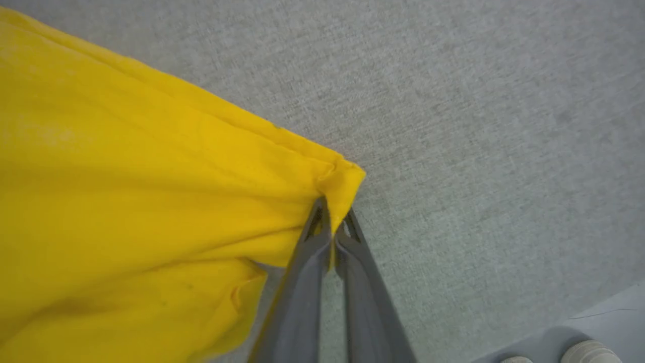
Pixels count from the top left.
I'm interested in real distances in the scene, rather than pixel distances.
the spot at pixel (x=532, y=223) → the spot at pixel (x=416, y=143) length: 0.067 m.
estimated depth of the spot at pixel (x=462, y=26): 0.105 m.
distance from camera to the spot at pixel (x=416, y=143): 0.111 m.
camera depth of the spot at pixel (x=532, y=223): 0.114 m.
